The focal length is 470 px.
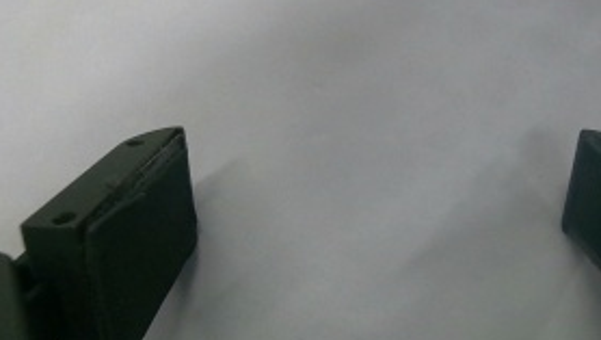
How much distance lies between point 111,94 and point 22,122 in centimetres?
2.1

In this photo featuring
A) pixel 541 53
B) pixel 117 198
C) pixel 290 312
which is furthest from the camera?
pixel 541 53

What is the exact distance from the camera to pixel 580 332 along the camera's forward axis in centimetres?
9.0

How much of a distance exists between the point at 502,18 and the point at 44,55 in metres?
0.122

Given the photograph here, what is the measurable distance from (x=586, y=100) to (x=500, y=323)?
0.200ft

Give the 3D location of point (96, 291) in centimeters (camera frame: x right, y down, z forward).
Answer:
(-2.6, 1.6, 6.5)

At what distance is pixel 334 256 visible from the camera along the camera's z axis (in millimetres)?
100

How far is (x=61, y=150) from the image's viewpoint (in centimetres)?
11.5

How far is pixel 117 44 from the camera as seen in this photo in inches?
5.01

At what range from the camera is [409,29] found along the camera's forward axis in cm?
12.4

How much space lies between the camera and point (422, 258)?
0.098 metres

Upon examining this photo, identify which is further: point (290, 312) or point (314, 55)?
point (314, 55)

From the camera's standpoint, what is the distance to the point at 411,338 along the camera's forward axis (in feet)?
0.302

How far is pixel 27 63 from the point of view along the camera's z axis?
0.126 meters

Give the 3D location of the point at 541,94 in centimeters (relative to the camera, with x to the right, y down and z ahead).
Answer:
(6.1, -1.9, 11.3)

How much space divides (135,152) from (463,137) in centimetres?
7.2

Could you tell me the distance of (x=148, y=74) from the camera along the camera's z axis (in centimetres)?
12.3

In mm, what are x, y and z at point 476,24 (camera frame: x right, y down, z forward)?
(48, -39, 123)

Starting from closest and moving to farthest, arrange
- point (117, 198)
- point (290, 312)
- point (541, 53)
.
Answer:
point (117, 198) < point (290, 312) < point (541, 53)

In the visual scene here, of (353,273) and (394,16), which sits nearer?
(353,273)

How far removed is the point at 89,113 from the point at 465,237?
93mm
